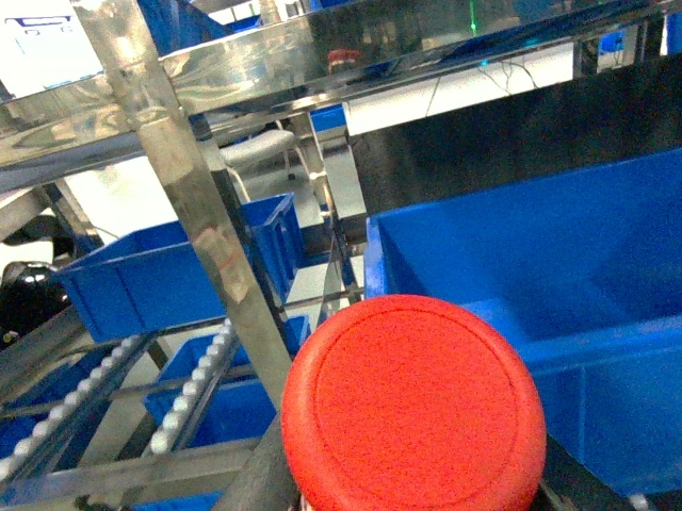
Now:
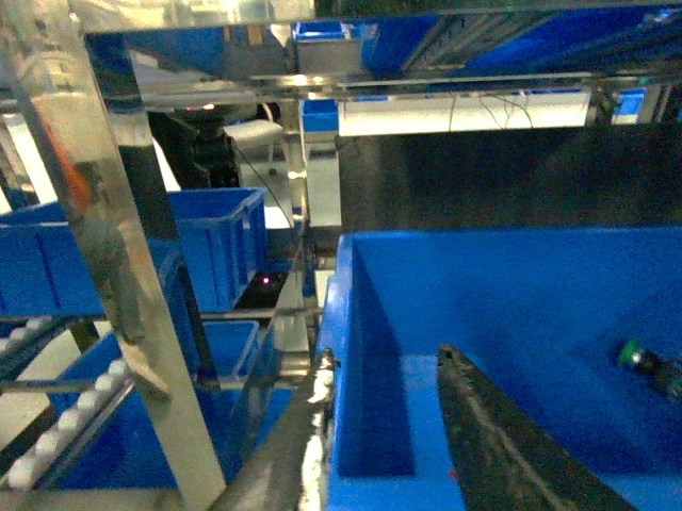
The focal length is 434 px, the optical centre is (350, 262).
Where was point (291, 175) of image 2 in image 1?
[312, 176]
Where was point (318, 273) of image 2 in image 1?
[353, 259]
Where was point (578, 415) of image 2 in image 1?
[593, 329]
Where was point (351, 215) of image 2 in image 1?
[372, 200]
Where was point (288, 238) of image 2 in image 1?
[320, 233]
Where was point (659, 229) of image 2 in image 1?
[638, 159]
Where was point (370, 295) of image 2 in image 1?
[400, 263]
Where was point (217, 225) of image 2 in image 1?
[261, 231]
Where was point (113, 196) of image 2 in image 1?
[213, 214]
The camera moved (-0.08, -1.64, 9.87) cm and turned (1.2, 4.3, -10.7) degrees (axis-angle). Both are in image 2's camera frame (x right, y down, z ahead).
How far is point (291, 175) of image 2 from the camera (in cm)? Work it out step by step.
Match in image 1: (312, 176)
Lens distortion: small
Without the rotation = (312, 176) rotated by (-1.2, -4.3, 10.7) degrees = (295, 176)
Parallax in x = 295 - 291 = 4 px, too small to triangulate
Depth by eye ≈ 97.0 cm
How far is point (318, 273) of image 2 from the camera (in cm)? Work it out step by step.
Match in image 1: (353, 259)
Lens distortion: small
Without the rotation = (353, 259) rotated by (-1.2, -4.3, 10.7) degrees = (320, 266)
Parallax in y = 266 - 273 = -7 px, too small to triangulate
Depth by eye ≈ 113.1 cm
